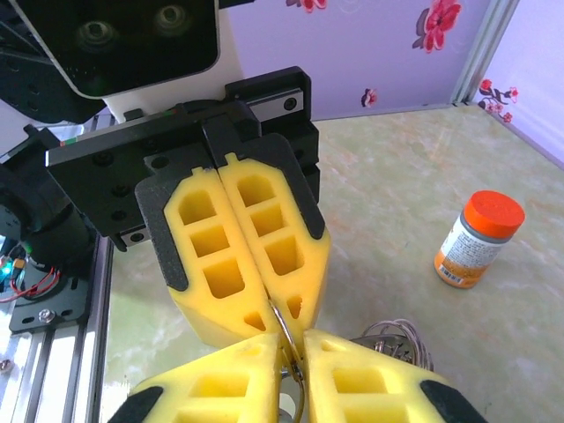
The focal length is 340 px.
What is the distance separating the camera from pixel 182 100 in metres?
0.135

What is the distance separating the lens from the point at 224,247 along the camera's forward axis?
108mm

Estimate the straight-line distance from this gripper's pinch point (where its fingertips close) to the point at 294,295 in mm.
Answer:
14

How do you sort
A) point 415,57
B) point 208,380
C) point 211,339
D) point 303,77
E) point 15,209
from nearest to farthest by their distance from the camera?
1. point 208,380
2. point 211,339
3. point 303,77
4. point 15,209
5. point 415,57

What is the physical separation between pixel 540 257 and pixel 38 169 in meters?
0.572

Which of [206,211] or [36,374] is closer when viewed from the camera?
[206,211]

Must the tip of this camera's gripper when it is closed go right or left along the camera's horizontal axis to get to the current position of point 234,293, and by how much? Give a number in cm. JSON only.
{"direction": "left", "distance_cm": 1.7}

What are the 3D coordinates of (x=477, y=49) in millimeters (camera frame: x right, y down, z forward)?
(404, -340, 712)

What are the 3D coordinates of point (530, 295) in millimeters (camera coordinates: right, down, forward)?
(286, 97, 394)

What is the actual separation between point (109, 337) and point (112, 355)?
19 mm

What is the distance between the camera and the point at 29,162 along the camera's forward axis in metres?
0.299

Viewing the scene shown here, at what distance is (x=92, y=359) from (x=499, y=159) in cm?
65.1

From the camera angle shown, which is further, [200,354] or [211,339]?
[200,354]

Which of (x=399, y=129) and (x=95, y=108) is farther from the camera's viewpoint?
(x=399, y=129)

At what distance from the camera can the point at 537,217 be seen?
1.595ft

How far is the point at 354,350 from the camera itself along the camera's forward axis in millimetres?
76

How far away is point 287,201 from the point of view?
0.109m

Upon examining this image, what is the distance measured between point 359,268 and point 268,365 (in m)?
0.354

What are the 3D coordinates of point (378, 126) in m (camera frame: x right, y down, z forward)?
(0.175, -0.160, 0.638)

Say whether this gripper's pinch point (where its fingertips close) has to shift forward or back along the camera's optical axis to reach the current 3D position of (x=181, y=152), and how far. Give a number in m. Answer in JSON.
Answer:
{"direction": "forward", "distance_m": 0.026}

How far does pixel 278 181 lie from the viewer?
0.367ft

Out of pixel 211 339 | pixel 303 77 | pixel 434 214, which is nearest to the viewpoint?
pixel 211 339

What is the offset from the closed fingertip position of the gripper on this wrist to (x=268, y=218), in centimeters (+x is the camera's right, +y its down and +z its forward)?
(-0.7, -3.4, 1.7)

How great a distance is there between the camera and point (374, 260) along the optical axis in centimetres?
42.0

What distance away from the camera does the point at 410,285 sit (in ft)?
1.303

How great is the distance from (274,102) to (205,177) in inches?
1.92

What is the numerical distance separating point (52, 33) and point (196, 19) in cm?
3.4
